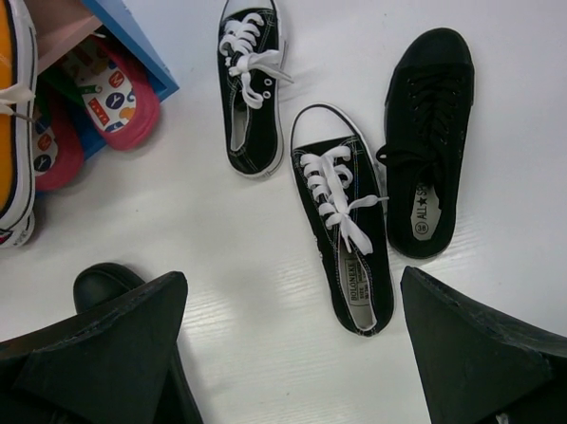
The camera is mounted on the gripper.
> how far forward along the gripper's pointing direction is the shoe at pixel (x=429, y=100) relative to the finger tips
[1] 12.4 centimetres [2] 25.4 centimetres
[2]
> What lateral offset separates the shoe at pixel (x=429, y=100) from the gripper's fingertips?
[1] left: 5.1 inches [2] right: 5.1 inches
[2]
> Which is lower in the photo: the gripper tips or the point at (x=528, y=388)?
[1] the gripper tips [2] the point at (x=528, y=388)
[2]
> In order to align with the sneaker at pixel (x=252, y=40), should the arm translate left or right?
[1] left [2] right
[1]
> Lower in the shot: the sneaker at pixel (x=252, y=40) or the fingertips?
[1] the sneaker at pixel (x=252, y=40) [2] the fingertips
[2]
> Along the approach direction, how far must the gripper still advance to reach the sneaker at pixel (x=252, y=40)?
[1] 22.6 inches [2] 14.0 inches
[2]
